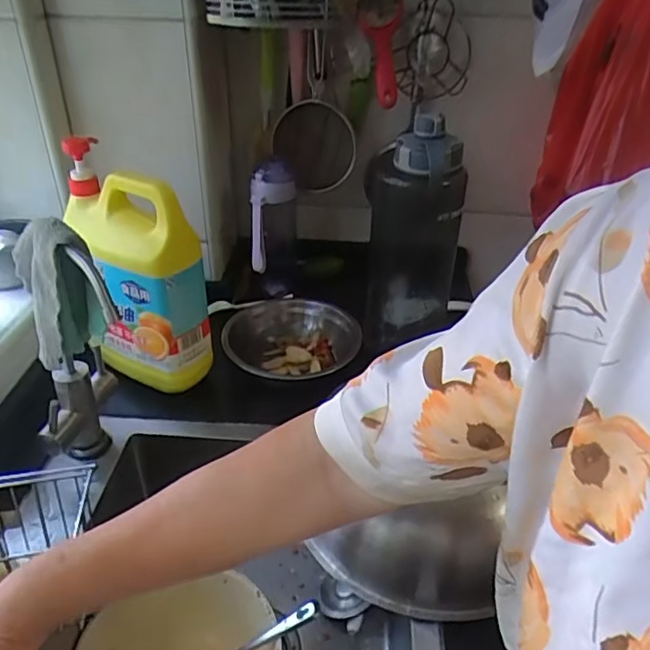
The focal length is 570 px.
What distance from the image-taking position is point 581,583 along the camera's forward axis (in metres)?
0.28

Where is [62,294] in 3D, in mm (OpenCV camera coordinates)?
(-220, -26, 479)

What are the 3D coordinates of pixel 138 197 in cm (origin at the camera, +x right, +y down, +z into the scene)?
(-20.7, -14.2, 63.8)

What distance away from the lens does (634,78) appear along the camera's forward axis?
70.3cm

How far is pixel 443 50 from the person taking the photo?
0.81 metres

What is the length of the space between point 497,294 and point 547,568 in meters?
0.14

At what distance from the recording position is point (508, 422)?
29.5 centimetres

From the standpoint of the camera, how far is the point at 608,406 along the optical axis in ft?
0.84

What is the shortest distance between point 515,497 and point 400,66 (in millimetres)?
689

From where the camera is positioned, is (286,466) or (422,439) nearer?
(422,439)

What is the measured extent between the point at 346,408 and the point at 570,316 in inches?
5.80

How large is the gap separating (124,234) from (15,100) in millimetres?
338

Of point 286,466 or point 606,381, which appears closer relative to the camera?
point 606,381

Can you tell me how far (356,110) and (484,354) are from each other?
709mm

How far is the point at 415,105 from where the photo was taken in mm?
878

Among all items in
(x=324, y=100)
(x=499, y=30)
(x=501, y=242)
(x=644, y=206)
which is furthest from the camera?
(x=501, y=242)

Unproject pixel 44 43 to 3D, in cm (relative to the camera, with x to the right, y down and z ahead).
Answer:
(-37.5, -37.6, 76.6)

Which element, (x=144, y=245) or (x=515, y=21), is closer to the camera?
(x=144, y=245)

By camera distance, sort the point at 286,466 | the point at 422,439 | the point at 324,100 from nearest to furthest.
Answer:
the point at 422,439
the point at 286,466
the point at 324,100

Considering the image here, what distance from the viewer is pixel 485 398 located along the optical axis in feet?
0.98

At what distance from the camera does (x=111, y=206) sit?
65.5cm

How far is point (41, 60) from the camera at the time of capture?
0.77 meters
